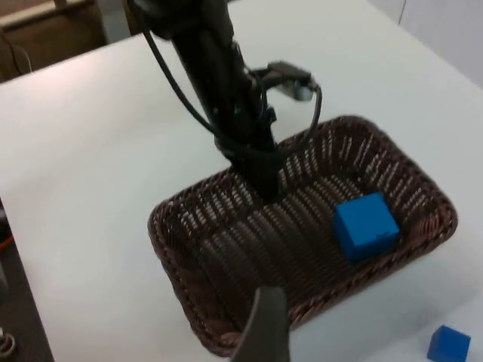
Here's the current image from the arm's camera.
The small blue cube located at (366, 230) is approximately 7 cm in width.
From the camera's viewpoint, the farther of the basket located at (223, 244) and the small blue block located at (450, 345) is the basket.
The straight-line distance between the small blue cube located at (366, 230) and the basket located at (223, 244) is 17 cm.
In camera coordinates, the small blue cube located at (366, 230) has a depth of 49 cm.
